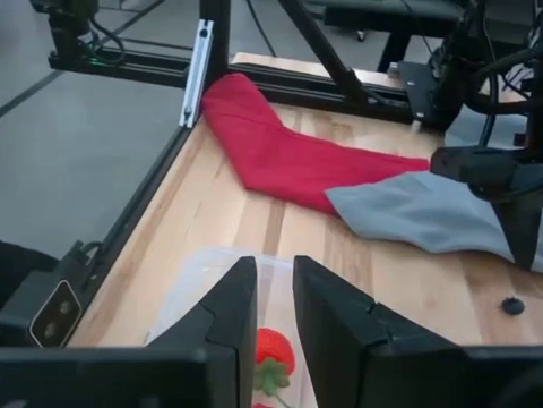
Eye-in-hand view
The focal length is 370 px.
Operator: Find the distance between the strawberry at (x=273, y=346) and the camera.
Robot: approximately 24.6 centimeters
Operator: Determine whether the spot at (x=379, y=153) is located at a distance greater than 70 centimeters from the camera. Return a boolean.
Robot: false
Operator: Find the depth of the spot at (x=386, y=188).
Robot: approximately 42.6 centimeters
Operator: Is the spot at (x=127, y=173) nearer the camera than the spot at (x=80, y=281) is? Return a boolean.
Robot: false
Operator: If I'm looking through this camera, how far away is the spot at (x=460, y=153)?
Robot: approximately 27.4 centimeters
Operator: What is the distance between the camera and the spot at (x=361, y=201)?
Robot: approximately 40.1 centimeters
